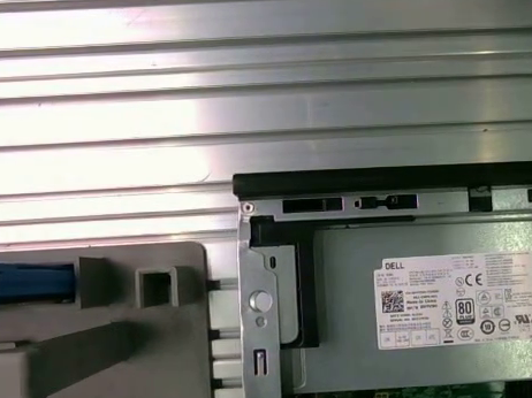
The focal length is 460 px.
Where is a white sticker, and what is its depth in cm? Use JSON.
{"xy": [451, 299], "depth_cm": 21.4}
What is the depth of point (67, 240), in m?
0.370
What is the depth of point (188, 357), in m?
0.362
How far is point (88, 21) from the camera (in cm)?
37.4
